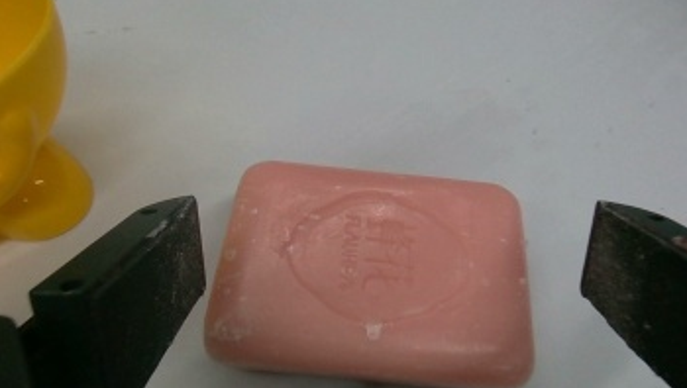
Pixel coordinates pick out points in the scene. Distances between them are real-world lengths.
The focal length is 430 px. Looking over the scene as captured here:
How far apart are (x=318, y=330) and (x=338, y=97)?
0.10 meters

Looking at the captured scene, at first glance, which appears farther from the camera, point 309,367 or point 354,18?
point 354,18

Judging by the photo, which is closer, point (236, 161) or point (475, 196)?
point (475, 196)

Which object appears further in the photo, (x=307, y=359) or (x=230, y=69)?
(x=230, y=69)

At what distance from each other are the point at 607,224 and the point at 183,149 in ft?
0.41

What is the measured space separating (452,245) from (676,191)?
0.10 metres

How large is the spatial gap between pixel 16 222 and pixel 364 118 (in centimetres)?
11.3

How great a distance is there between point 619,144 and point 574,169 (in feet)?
0.08

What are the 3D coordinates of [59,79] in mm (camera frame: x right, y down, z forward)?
(-69, -28, 104)

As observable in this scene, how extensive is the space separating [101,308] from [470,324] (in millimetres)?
73

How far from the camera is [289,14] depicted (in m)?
0.18

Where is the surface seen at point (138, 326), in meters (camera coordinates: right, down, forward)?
(-0.033, 0.022, 0.069)

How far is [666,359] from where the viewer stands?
71mm

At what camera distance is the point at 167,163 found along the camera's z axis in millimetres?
144

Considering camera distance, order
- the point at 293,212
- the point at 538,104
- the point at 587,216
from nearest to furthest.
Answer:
the point at 293,212
the point at 587,216
the point at 538,104

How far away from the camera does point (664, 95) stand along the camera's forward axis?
169 mm

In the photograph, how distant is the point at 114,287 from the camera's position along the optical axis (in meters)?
0.06

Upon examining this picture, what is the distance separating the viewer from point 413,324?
0.10 m

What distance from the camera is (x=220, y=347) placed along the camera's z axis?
0.309 feet

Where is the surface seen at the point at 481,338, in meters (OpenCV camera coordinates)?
(0.031, 0.032, 0.095)

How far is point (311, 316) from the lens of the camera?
95 mm

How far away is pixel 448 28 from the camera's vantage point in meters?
0.18

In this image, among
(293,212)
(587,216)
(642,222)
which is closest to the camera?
(642,222)
